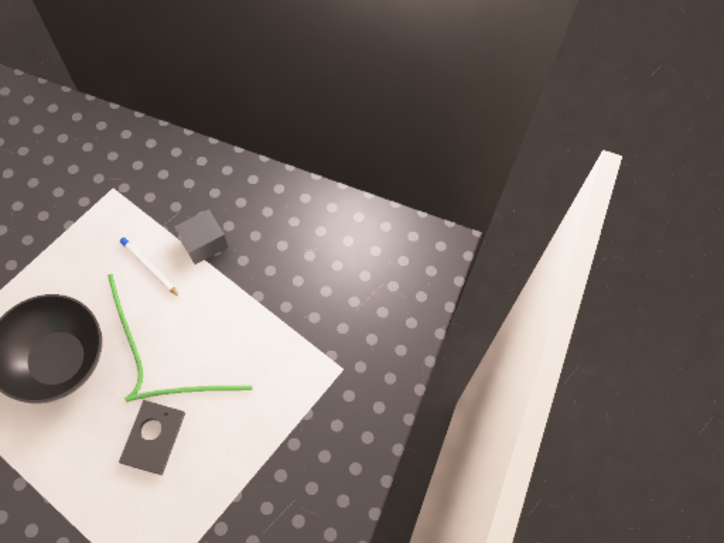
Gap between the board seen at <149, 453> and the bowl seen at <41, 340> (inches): 2.5
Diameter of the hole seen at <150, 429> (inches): 1.0
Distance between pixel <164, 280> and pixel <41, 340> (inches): 6.3
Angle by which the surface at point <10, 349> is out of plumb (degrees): 43
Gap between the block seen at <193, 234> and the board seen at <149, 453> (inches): 7.2
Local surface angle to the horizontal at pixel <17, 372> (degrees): 42
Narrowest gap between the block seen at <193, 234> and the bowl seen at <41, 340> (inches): 5.2
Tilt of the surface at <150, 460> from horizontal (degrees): 0
